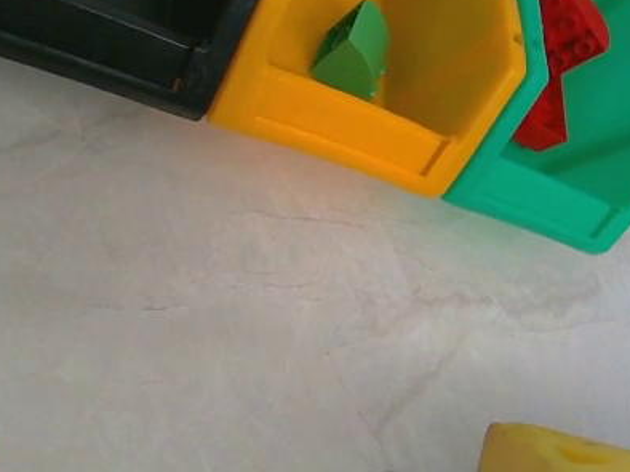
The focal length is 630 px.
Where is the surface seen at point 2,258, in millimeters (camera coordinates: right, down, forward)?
(-108, 8, 205)

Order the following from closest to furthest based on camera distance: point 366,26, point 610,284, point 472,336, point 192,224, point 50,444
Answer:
point 50,444
point 192,224
point 366,26
point 472,336
point 610,284

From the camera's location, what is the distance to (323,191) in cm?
29.8

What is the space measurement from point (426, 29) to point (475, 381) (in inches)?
6.93

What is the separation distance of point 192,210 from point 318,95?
6.9 centimetres

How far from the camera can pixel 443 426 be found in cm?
30.2

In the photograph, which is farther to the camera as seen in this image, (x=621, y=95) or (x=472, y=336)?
(x=621, y=95)

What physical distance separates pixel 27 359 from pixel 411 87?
21.9cm

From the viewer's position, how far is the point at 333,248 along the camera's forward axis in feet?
0.959

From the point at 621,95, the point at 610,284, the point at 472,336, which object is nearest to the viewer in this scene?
the point at 472,336

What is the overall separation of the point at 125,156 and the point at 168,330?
0.071m

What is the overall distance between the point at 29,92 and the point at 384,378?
19.3 centimetres

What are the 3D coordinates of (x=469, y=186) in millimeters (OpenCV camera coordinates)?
(69, -23, 298)

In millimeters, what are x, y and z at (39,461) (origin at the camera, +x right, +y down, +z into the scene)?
(-90, 74, 196)

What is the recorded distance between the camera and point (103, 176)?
0.235 meters

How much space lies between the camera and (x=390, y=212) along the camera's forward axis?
1.050ft

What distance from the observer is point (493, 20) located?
28.4cm

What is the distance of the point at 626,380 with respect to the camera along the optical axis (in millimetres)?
394

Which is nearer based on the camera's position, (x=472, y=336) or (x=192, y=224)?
(x=192, y=224)

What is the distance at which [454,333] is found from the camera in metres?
0.323

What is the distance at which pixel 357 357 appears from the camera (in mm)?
284

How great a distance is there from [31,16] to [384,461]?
0.736ft
